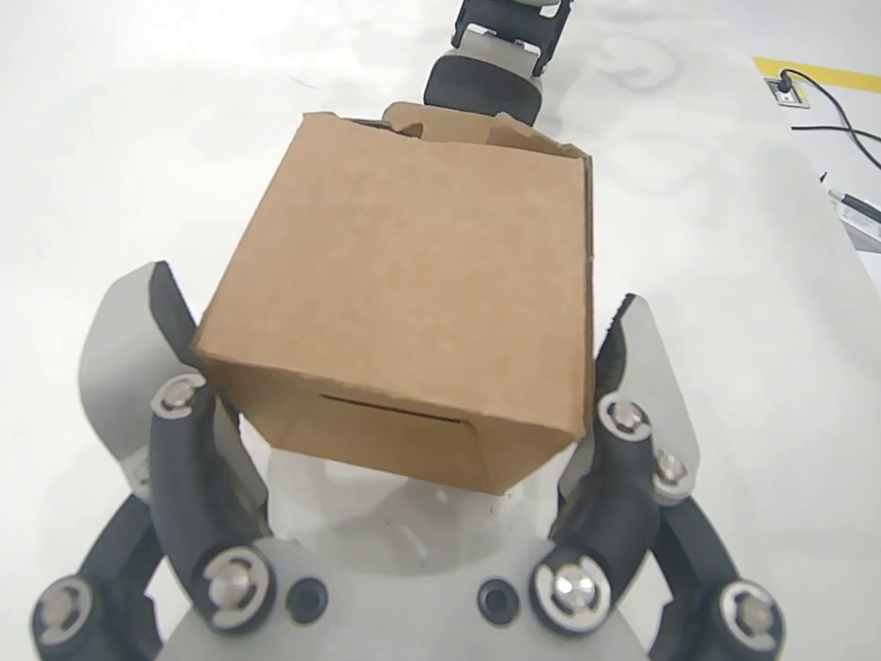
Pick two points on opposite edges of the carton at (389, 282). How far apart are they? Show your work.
Actual span ≈ 8.2 cm
Endpoints: (236, 248), (592, 327)
Apparent span = √((592 − 236)² + (327 − 248)²) = 365 px
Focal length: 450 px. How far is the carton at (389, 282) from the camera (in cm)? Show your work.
Distance = focal length × actual span ÷ apparent span = 450 × 8.2 ÷ 365 = 10.1 cm
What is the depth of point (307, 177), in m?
0.116
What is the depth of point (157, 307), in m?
0.094
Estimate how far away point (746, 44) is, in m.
1.384
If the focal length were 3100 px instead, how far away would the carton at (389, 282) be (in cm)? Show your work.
Distance = focal length × actual span ÷ apparent span = 3100 × 8.2 ÷ 365 = 69.6 cm
